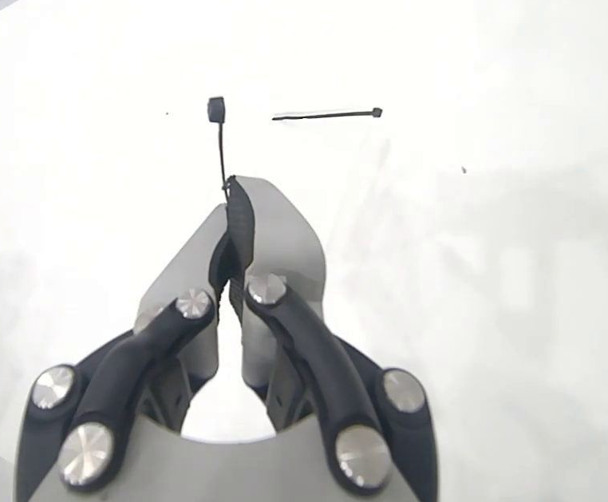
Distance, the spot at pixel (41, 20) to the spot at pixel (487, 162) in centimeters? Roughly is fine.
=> ~54 centimeters.
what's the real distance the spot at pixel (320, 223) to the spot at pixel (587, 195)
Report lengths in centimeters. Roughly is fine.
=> ~14 centimeters.
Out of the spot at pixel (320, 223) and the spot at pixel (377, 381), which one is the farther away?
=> The spot at pixel (320, 223).
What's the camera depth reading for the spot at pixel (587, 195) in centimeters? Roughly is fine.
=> ~21 centimeters.
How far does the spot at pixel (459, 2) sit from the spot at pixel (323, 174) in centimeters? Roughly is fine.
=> ~13 centimeters.
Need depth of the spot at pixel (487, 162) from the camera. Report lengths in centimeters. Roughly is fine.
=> ~22 centimeters.
